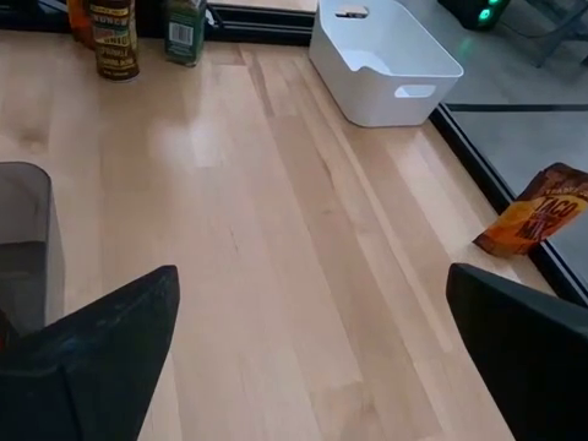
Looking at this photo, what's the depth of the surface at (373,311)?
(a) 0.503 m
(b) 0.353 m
b
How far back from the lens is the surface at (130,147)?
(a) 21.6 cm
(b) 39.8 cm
b
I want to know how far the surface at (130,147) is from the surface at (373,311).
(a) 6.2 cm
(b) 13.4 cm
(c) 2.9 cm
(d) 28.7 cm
d
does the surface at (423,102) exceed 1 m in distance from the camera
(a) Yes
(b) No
b
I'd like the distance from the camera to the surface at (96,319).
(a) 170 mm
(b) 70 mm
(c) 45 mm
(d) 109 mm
b
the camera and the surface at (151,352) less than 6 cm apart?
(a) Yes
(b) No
b
